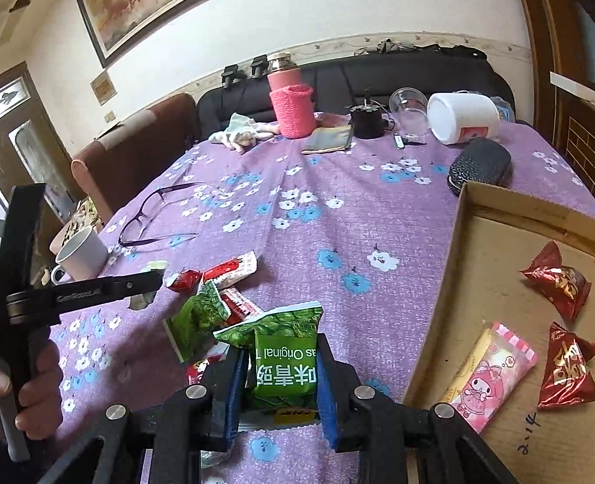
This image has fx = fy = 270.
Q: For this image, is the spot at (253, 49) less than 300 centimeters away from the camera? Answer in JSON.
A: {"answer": true}
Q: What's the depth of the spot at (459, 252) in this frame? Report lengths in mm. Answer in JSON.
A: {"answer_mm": 208}
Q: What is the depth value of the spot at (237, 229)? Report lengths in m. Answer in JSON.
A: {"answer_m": 0.323}
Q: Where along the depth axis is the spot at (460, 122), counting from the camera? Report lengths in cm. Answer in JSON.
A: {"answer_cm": 32.2}
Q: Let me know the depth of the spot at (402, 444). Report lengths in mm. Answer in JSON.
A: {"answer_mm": 50}
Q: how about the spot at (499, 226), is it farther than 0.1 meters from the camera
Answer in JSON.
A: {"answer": true}
